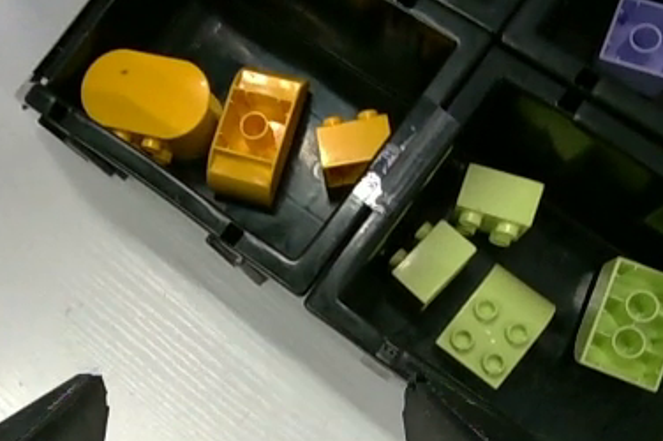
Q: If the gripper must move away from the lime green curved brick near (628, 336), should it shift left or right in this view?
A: Left.
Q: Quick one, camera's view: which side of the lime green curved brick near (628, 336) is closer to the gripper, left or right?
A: Left.
